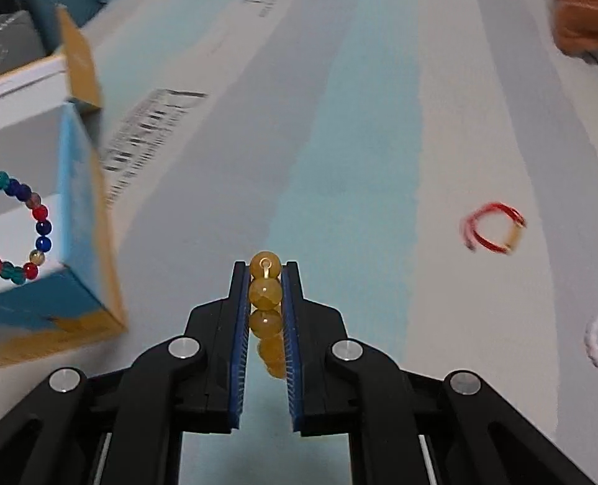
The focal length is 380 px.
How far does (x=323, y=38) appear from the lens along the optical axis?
0.64 m

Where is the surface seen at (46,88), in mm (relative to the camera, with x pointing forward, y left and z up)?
(502, 425, 246)

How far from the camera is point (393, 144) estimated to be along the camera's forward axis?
463 mm

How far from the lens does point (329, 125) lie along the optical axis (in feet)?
1.61

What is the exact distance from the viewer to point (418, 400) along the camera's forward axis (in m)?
0.07

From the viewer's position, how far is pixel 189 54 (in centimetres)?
63.8

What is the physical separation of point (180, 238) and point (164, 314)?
0.09 meters

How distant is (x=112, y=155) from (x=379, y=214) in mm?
361

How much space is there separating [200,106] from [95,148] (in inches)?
6.72

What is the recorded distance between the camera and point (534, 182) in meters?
0.41

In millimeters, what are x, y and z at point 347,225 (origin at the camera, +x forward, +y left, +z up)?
(387, -49, 17)

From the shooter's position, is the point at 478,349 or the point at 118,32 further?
the point at 118,32

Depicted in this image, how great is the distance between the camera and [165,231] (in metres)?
0.39

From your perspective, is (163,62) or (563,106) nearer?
(563,106)

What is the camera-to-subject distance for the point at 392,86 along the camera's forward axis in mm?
542

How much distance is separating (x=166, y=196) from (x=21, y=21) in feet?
2.49

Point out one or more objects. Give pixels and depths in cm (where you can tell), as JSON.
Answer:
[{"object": "yellow bead bracelet", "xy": [266, 310]}, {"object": "box", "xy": [78, 211], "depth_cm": 28.9}, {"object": "red cord bracelet", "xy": [492, 226]}]

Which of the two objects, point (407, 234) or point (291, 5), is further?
point (291, 5)
